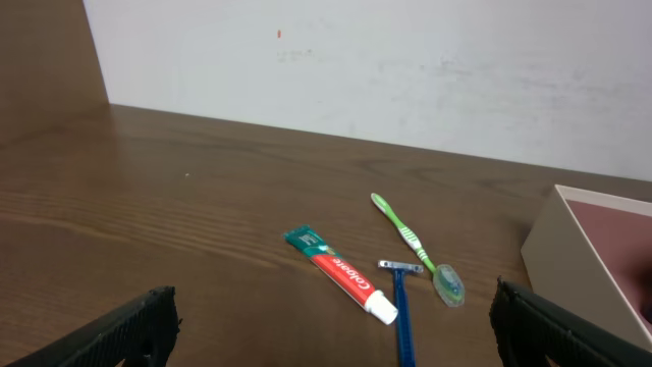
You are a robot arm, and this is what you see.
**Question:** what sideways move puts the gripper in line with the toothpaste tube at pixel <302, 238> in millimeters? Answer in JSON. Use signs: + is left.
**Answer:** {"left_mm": 29}

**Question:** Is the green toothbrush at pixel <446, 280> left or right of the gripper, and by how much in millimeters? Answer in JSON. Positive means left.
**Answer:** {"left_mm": -112}

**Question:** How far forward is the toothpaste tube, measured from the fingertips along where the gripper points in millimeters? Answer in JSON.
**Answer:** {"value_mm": 221}

